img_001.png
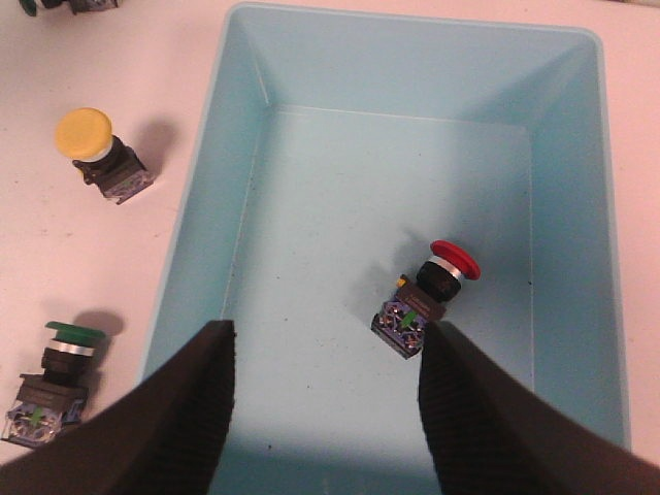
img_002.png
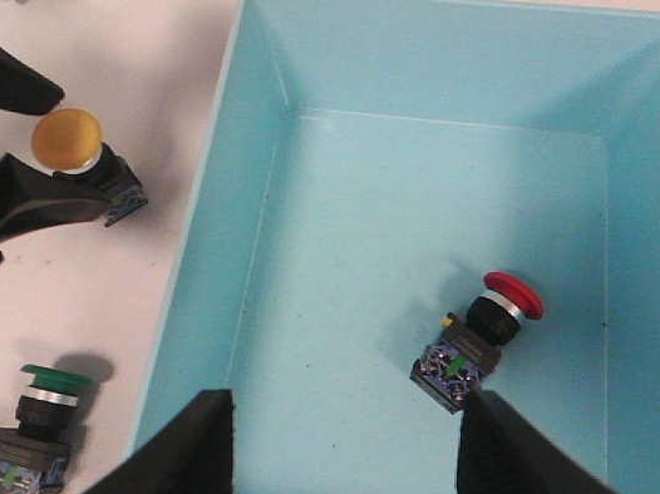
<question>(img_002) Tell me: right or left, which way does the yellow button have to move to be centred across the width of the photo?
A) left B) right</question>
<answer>B)</answer>
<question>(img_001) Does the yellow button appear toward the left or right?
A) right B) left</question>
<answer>B)</answer>
